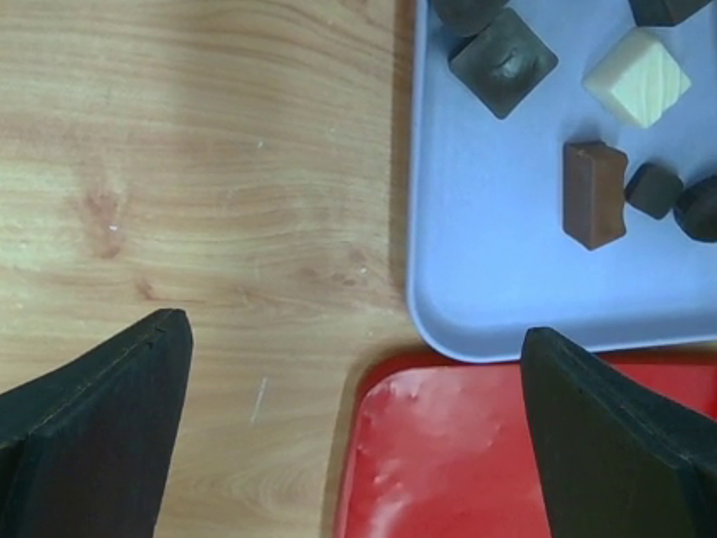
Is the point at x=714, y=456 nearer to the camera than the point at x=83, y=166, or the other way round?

the point at x=714, y=456

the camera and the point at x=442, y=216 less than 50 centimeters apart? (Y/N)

Y

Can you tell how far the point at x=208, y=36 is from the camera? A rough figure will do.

23 centimeters

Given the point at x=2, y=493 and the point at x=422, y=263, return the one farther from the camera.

the point at x=422, y=263

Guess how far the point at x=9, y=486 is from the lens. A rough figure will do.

7 centimeters

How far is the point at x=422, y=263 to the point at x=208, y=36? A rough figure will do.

11 centimeters

